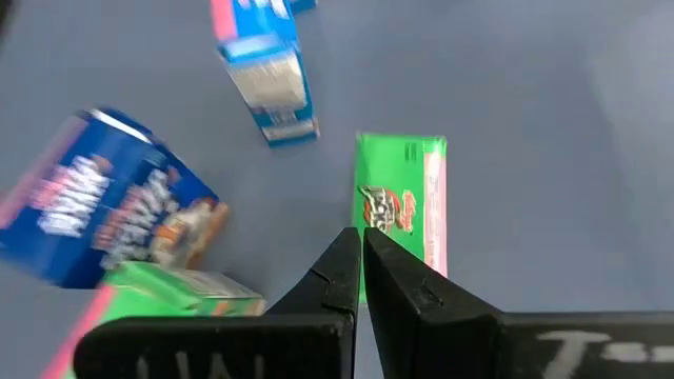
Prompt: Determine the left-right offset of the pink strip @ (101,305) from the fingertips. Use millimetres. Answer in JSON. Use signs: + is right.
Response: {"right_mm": -99}

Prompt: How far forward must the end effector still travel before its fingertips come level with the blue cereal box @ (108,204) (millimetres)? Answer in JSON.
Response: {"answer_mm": 38}

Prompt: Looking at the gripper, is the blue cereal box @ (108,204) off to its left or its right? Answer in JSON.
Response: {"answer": "left"}

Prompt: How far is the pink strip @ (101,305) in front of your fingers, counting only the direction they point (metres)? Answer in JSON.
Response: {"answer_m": 0.009}

